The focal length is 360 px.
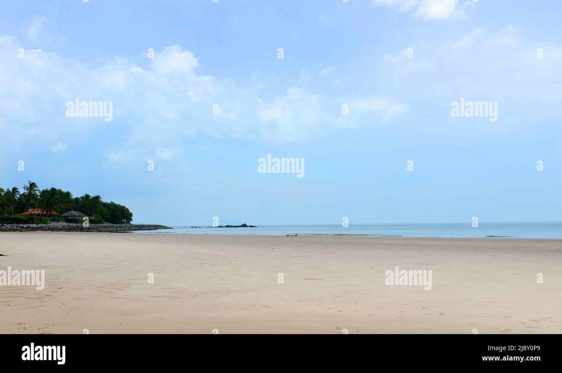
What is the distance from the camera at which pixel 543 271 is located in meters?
13.0

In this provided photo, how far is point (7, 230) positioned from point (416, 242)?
7126 cm

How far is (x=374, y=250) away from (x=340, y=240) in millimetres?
15052

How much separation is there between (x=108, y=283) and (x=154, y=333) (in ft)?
16.1

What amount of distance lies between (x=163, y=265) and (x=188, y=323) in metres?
8.38

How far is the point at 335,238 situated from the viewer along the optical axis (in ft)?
133

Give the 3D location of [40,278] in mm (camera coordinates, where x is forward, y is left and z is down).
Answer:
(10125, 6751, 2601)

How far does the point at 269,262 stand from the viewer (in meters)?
15.1

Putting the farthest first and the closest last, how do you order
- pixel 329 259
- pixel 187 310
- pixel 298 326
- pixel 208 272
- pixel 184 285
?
1. pixel 329 259
2. pixel 208 272
3. pixel 184 285
4. pixel 187 310
5. pixel 298 326

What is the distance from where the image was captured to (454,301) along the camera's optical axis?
7.65 m

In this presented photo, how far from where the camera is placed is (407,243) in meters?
31.0

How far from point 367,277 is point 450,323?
16.3 ft

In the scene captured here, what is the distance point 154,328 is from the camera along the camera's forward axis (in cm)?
564

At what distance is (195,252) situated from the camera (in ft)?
65.1

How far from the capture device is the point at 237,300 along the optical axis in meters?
7.62

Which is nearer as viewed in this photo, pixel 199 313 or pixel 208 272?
pixel 199 313

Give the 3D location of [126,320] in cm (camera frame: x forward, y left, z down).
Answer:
(607, 260, 225)

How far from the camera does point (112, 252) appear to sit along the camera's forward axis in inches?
752

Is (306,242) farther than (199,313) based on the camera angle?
Yes

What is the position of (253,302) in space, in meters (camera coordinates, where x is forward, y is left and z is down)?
(7.41, 0.56, 2.39)

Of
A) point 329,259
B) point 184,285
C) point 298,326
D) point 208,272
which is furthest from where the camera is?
point 329,259

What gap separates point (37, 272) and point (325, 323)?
9.90 metres

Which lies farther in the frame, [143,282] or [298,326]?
[143,282]
